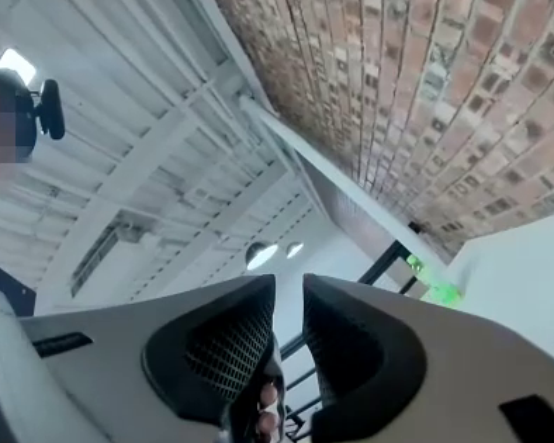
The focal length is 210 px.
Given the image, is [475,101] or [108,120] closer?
[475,101]

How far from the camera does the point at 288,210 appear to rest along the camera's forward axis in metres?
5.608

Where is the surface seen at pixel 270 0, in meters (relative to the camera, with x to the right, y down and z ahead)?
(-0.038, -0.797, 0.515)

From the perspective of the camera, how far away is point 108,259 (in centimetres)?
233.3

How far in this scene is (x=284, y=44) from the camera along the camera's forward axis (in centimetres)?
72.2

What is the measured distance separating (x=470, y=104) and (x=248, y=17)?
39.98 inches

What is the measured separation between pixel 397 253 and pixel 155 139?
219.9cm

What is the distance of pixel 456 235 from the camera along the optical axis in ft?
2.927

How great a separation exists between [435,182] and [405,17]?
63.5 cm

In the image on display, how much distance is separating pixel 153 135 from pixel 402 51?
2103 millimetres

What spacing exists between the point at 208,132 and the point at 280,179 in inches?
75.15

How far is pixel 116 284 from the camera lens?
2813 millimetres

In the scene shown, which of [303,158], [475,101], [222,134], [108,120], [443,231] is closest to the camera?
[475,101]

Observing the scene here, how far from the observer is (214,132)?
1826 millimetres

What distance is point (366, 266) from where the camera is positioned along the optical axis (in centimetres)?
552.0

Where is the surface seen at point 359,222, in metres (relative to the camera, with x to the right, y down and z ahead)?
(1.141, 0.048, 2.873)

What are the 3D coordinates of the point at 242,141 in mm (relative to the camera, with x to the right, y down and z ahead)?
(-382, -848, 2156)

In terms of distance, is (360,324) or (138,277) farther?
(138,277)

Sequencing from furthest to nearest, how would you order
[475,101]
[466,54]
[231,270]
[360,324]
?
[231,270] → [475,101] → [466,54] → [360,324]

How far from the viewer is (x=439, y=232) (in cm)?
103.9

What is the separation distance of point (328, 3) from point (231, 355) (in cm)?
73.0

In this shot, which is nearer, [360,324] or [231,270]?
[360,324]

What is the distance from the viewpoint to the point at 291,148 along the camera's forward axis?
2.561 m
